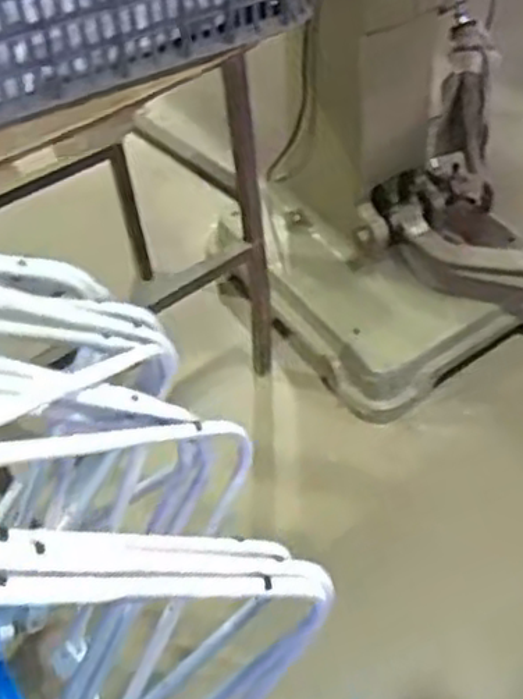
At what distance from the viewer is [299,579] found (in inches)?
30.33

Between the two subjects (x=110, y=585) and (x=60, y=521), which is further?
(x=60, y=521)

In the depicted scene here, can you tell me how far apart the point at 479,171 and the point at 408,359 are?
0.422 metres

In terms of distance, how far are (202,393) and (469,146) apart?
67.6 cm

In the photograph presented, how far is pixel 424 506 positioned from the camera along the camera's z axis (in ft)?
4.494

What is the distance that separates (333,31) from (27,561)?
93.9cm

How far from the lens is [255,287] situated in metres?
1.405

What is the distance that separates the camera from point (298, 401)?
61.22 inches

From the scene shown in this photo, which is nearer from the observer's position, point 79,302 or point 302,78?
point 79,302

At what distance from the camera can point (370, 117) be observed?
1431 millimetres

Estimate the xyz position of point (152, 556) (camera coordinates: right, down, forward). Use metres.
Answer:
(-0.080, 0.153, 0.690)

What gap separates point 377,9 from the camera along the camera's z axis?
4.107 ft

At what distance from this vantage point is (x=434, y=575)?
4.187ft

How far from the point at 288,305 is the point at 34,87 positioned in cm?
76.3

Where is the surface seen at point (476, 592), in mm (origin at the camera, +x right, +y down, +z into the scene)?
(311, 341, 1253)

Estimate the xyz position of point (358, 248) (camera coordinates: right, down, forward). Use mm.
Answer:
(181, -189, 1559)

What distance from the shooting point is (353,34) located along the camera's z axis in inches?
50.37

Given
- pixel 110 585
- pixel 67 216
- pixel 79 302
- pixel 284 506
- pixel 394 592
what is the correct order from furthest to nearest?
pixel 67 216
pixel 284 506
pixel 394 592
pixel 79 302
pixel 110 585

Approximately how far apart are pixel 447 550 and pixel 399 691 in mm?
236

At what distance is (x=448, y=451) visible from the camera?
1.445 meters

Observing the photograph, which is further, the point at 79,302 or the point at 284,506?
the point at 284,506

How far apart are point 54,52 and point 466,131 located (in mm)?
859

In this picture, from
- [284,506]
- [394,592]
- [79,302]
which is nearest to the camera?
[79,302]
